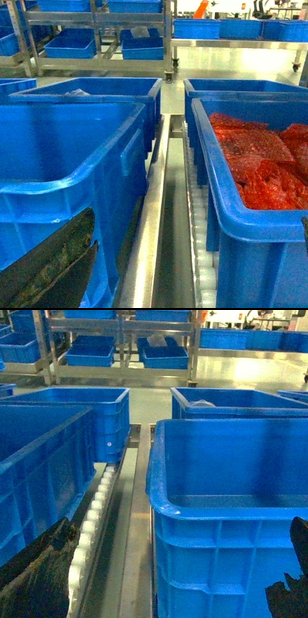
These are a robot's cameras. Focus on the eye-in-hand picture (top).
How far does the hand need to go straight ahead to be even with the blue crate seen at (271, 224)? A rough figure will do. About 2 inches
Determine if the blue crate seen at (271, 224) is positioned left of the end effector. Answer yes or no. No
